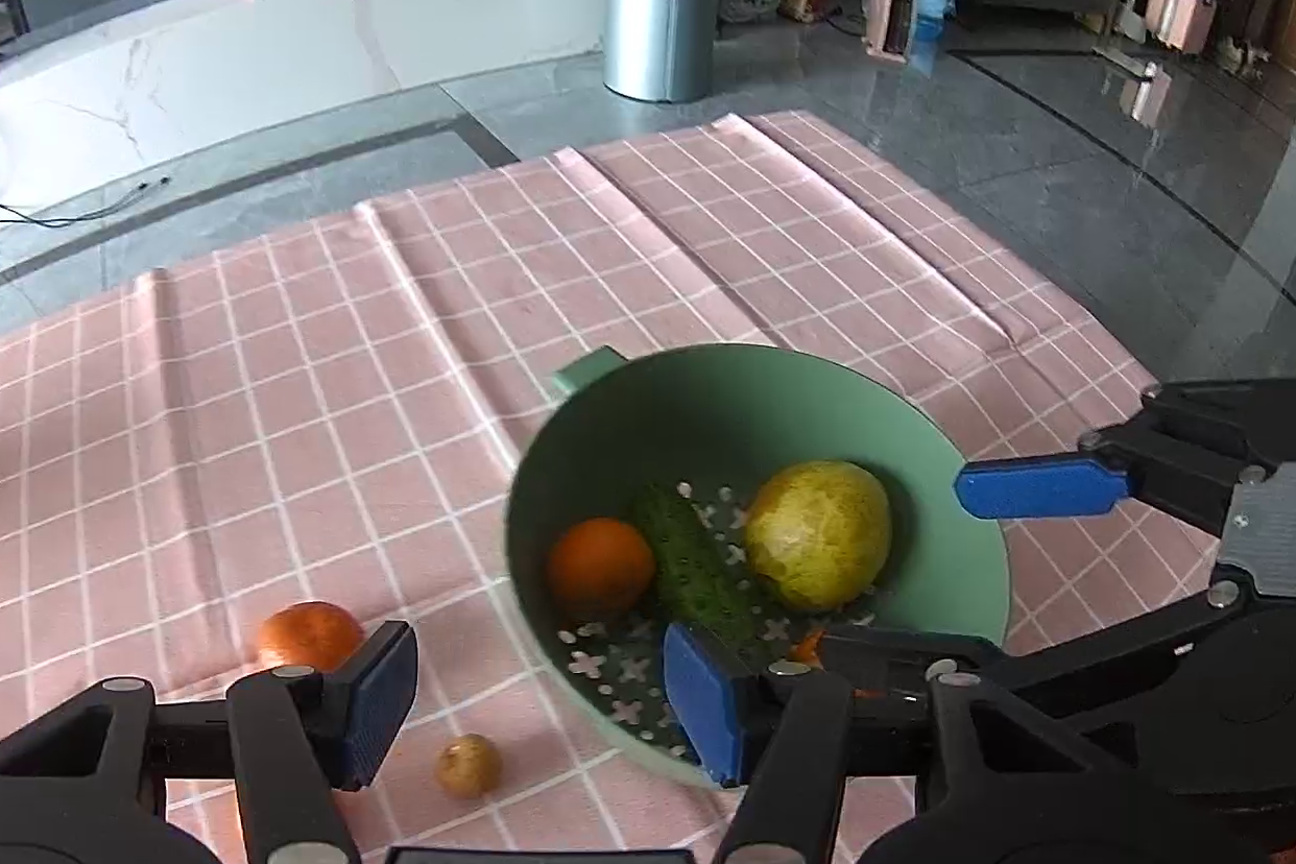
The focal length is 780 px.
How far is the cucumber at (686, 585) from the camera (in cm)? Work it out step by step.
Physical size ≈ 3.1 cm
Endpoints: (662, 603), (723, 561)
Size in the image = √((723 - 662)² + (603 - 561)²) = 74 px
Depth = focal length × physical size / size in the image = 780 × 3.1 / 74 = 32.7 cm
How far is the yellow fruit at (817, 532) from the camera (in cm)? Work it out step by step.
Physical size ≈ 6.2 cm
Endpoints: (817, 461), (817, 608)
Size in the image = 608 - 461 = 147 px
Depth = focal length × physical size / size in the image = 780 × 6.2 / 147 = 32.9 cm
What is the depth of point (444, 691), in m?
0.318
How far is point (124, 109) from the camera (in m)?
1.334
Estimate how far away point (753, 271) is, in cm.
50.2
